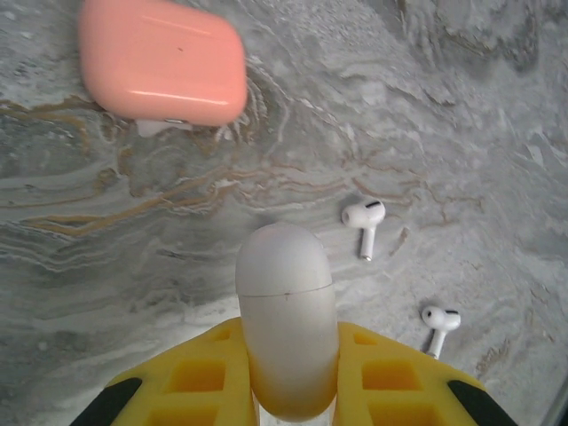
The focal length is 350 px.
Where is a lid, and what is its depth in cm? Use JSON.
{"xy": [282, 259], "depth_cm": 7.1}
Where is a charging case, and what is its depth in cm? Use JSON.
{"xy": [162, 61], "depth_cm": 12.0}
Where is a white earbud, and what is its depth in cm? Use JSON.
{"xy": [364, 215], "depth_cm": 17.9}
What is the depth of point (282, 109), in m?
0.172
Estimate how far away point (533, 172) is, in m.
0.335
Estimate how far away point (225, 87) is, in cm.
13.3
